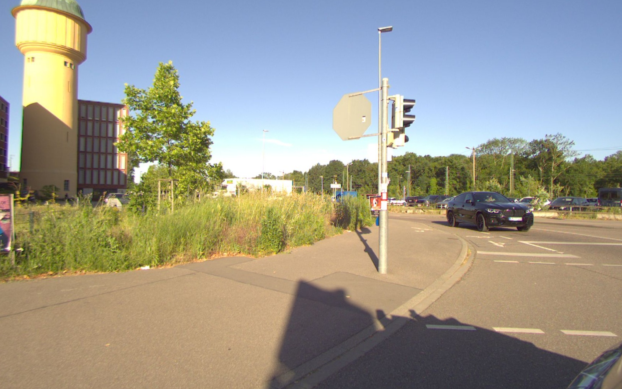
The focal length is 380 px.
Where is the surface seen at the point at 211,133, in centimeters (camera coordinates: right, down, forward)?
(-405, -240, 1533)

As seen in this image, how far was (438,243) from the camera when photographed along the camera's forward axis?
1027 cm

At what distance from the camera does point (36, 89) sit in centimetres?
6290

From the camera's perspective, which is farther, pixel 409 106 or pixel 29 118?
pixel 29 118

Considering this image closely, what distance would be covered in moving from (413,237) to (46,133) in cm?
7234

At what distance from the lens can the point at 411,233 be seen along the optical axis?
12702 mm

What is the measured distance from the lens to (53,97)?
63980mm

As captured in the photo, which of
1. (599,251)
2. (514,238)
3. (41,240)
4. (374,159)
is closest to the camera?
(41,240)

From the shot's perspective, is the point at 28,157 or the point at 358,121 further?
the point at 28,157

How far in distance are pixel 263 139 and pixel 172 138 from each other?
2518 centimetres

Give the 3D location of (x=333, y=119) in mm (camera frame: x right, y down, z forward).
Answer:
(441, -1462, 7727)

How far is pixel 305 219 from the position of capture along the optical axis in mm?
10663

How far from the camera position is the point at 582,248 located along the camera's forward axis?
35.1 ft

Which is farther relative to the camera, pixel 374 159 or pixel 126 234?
pixel 374 159

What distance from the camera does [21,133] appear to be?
63359 millimetres

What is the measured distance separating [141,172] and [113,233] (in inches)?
2290

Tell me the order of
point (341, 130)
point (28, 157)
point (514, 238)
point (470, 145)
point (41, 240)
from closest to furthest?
point (41, 240), point (341, 130), point (514, 238), point (470, 145), point (28, 157)

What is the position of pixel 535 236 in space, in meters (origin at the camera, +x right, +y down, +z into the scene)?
(7.48, 1.36, 13.40)

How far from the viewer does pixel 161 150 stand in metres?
15.4

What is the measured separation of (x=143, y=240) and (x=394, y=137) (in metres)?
4.96

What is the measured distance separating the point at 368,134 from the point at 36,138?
243 feet

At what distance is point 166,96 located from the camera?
14.4 meters

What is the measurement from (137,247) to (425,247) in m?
6.56
